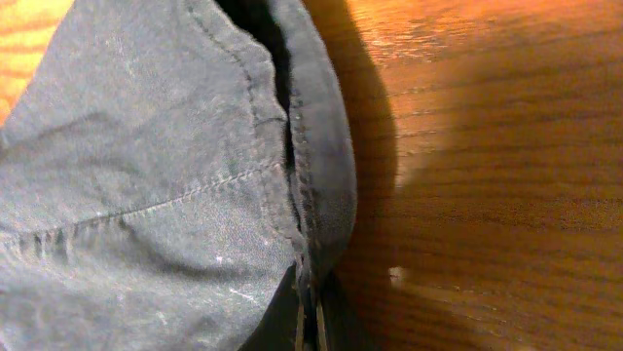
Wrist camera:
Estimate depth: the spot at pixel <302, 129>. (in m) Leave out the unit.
0.093
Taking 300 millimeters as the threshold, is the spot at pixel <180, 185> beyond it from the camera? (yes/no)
No.
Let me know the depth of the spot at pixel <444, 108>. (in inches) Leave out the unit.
3.0
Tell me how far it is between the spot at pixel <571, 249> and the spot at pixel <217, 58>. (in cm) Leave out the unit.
11.2
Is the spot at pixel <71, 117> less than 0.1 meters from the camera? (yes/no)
No.
